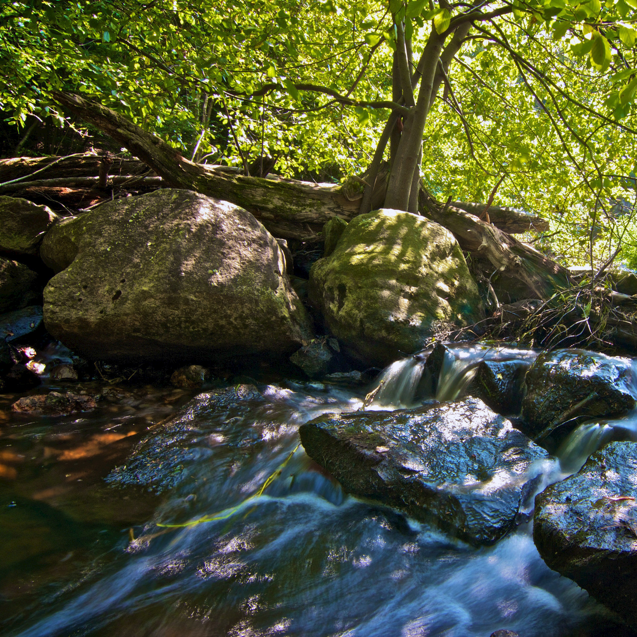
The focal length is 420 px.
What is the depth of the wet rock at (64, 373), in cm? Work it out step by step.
Opposite edges: (51, 374), (77, 374)
Actual size ≈ 29.9 cm
Size in the image = 77 - 51 = 26 px
Depth = focal length * actual size / size in the image = 420 * 29.9 / 26 = 483.0 cm
